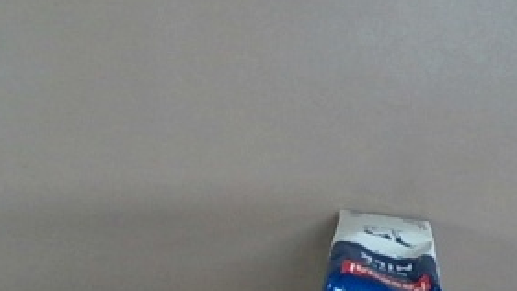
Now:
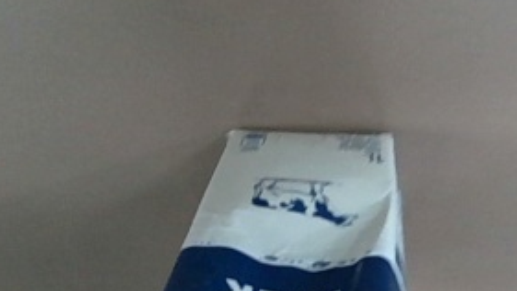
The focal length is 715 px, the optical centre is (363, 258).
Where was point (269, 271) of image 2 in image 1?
[377, 255]
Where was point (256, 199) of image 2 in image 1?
[366, 231]
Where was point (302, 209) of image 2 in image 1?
[389, 238]
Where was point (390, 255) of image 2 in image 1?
[434, 258]
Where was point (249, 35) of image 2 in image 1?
[361, 158]
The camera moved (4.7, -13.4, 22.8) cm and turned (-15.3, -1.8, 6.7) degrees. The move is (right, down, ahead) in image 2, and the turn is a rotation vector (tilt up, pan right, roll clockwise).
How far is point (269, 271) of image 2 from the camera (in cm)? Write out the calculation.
Match in image 1: (377, 255)
Lens distortion: small
With the camera's turn undone = (377, 255) rotated by (15.3, 1.8, -6.7) degrees = (389, 56)
Shift in y = 56 - 271 = -215 px
Pixels from centre = 56 - 258 = -202 px
Depth = (focal length * move down - pixels from centre * move ahead) / shift = (715 * (-13.4) - (-202) * 22.8) / (-215) = (-9581 - (-4605.6)) / (-215) = -4975.4 / (-215) = 23.1 cm
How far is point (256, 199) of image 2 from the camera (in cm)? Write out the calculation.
Match in image 1: (366, 231)
Lens distortion: small
With the camera's turn undone = (366, 231) rotated by (15.3, 1.8, -6.7) degrees = (374, 32)
Shift in y = 32 - 199 = -167 px
Pixels from centre = 32 - 258 = -226 px
Depth = (focal length * move down - pixels from centre * move ahead) / shift = (715 * (-13.4) - (-226) * 22.8) / (-167) = (-9581 - (-5152.8)) / (-167) = -4428.2 / (-167) = 26.5 cm
